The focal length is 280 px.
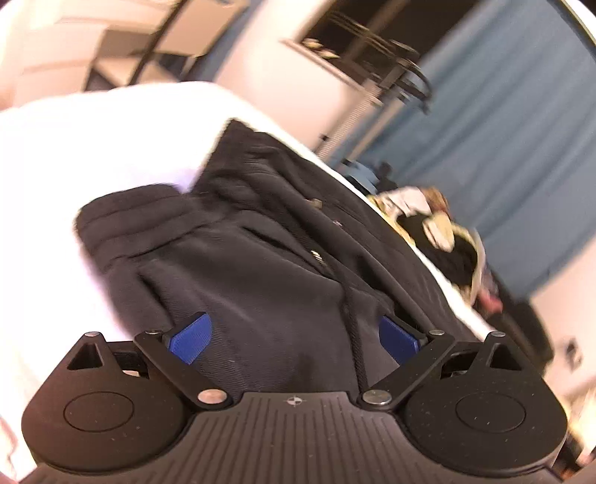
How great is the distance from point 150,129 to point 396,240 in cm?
40.8

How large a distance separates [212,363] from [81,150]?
256 millimetres

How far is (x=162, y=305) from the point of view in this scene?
0.560ft

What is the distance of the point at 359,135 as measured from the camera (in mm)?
1215

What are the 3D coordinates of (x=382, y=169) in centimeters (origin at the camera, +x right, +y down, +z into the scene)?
(49.4, -45.6, 148.8)

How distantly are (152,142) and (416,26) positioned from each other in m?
1.71

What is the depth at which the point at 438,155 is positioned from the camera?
4.435 feet

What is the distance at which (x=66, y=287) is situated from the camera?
5.50 inches

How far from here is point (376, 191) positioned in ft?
4.41

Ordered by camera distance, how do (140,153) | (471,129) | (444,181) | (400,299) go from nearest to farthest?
(140,153)
(400,299)
(471,129)
(444,181)

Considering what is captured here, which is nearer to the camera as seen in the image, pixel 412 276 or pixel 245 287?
pixel 245 287

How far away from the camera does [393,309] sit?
0.34 meters

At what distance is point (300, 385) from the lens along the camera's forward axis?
0.653ft

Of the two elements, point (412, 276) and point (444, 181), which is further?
point (444, 181)

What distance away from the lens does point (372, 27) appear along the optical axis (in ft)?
4.03

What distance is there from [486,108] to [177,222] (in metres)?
1.65

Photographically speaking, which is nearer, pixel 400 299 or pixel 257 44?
pixel 400 299

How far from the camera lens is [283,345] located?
21.5cm

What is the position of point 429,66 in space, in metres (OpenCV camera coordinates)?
(0.681, -0.931, 1.065)

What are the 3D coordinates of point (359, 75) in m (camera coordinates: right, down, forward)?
(0.383, -1.049, 1.398)

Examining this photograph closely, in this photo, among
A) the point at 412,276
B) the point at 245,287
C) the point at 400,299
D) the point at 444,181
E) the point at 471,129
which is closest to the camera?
the point at 245,287

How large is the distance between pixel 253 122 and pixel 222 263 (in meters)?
0.39

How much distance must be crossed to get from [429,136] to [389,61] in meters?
0.50
